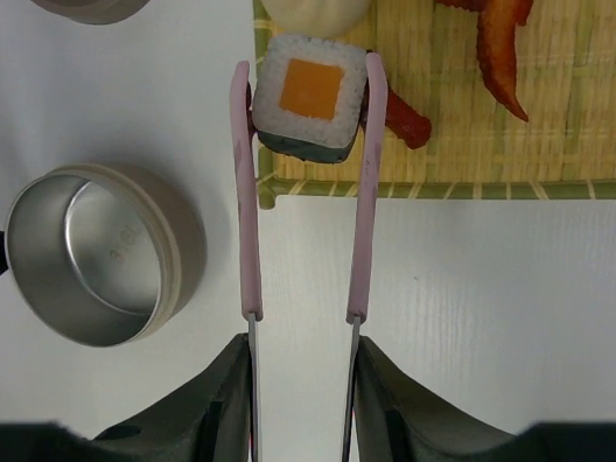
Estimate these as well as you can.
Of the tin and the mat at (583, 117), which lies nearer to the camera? mat
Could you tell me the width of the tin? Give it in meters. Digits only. 0.122
